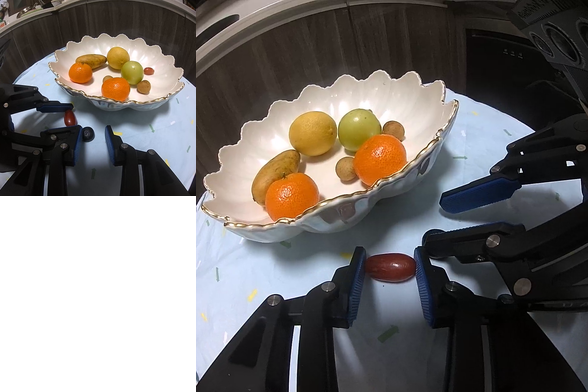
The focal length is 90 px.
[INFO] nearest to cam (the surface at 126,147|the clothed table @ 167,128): The surface at 126,147
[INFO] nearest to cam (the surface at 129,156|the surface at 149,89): The surface at 129,156
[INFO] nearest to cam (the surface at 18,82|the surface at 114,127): The surface at 114,127
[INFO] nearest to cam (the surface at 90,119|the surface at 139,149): The surface at 139,149
